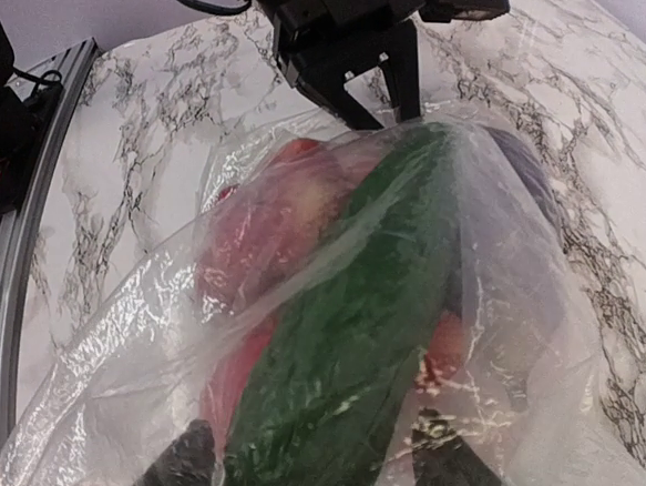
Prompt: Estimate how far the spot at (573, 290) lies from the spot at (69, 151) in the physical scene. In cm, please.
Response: approximately 43.0 cm

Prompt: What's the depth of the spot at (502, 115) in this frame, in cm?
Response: approximately 26.9 cm

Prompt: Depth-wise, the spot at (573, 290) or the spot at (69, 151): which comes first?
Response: the spot at (573, 290)

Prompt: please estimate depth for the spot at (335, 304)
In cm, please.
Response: approximately 10.2 cm

